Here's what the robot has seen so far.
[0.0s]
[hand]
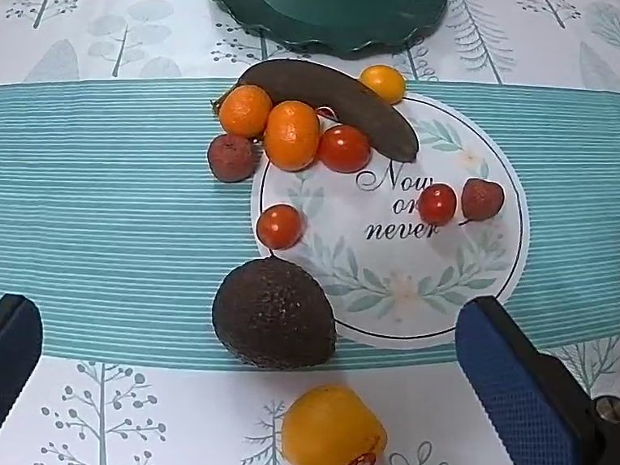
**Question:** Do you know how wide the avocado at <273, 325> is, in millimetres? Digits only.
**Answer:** 65

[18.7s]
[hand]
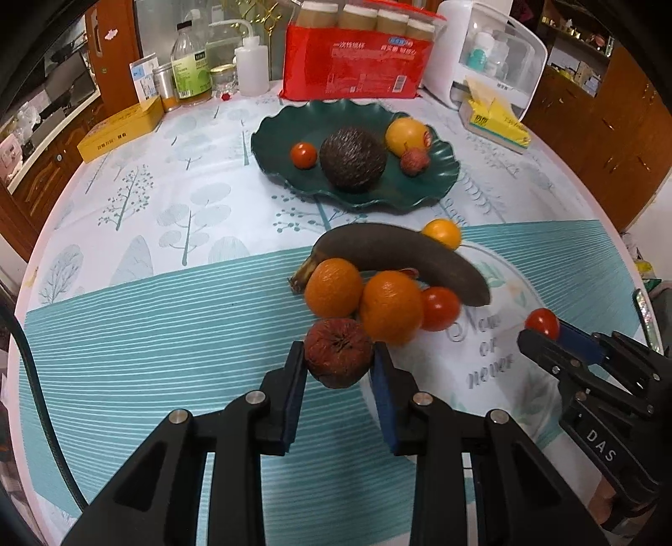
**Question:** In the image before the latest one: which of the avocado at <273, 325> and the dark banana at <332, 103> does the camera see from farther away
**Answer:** dark banana

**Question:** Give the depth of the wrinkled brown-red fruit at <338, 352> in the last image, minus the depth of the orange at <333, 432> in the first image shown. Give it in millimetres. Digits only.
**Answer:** -111

